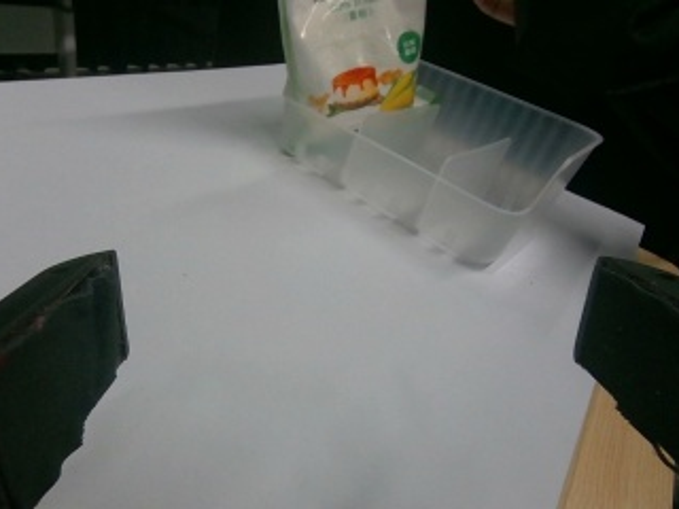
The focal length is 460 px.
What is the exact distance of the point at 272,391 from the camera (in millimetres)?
204

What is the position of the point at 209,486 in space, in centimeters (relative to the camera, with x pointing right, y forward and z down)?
(-4.7, 16.2, 8.4)

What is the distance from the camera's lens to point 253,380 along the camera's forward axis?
0.206m

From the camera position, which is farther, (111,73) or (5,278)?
(111,73)

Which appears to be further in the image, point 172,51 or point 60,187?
point 172,51

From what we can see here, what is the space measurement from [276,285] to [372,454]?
0.358ft

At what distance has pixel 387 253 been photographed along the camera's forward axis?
0.323 m

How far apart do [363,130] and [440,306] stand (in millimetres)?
157

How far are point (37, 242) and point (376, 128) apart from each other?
0.849 feet

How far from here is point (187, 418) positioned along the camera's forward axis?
181mm

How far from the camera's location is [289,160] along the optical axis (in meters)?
0.404

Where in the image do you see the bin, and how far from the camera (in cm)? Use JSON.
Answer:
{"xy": [472, 168], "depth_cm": 36.6}

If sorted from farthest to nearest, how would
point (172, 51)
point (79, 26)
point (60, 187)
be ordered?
point (172, 51) > point (79, 26) > point (60, 187)

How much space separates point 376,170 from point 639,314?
286mm

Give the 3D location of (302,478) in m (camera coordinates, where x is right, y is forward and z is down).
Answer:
(-0.014, 0.176, 0.086)

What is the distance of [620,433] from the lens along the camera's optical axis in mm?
258

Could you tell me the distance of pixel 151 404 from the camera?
0.596ft

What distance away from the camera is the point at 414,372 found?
239 millimetres
